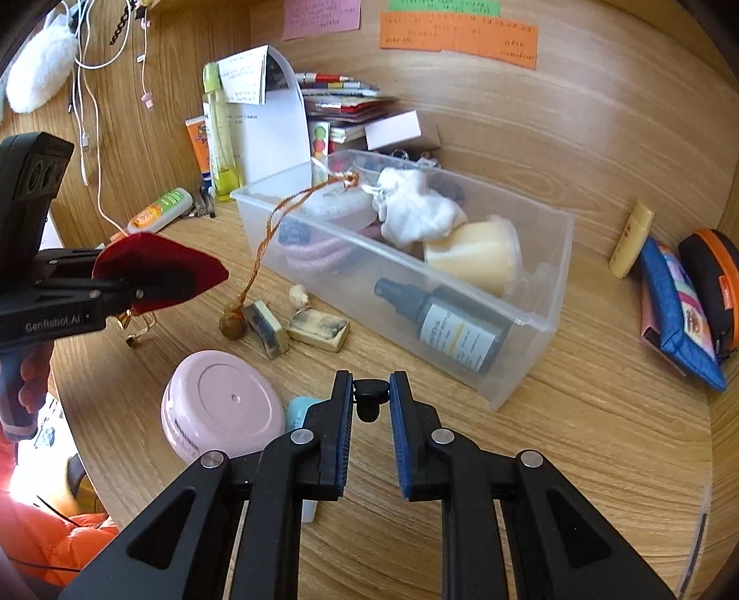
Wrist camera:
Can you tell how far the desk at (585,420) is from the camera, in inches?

Approximately 5.8 inches.

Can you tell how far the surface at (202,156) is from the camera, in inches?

Approximately 14.7 inches.

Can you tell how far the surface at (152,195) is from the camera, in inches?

Approximately 13.4 inches.

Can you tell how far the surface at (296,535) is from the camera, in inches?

Approximately 1.8 inches.

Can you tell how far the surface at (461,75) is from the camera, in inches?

Approximately 10.7 inches.

